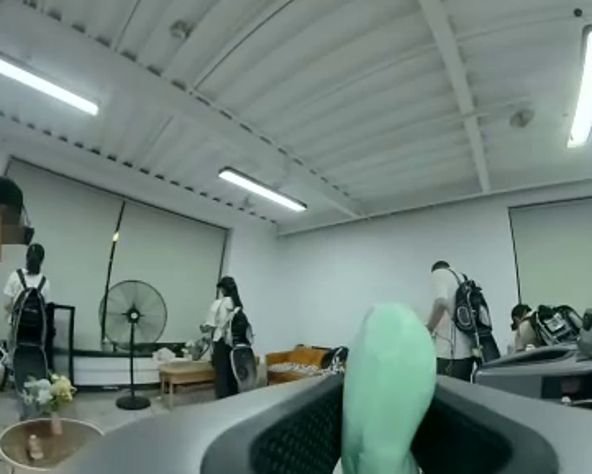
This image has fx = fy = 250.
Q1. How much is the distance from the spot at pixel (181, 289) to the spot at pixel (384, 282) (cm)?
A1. 322.0 cm

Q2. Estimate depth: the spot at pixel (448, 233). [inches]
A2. 112.0 in

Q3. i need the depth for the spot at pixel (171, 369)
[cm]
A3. 301.0 cm

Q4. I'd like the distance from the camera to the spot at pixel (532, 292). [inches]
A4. 76.6 in

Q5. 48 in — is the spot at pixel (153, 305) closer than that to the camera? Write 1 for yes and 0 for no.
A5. 0

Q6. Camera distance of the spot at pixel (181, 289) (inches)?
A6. 159.4 in

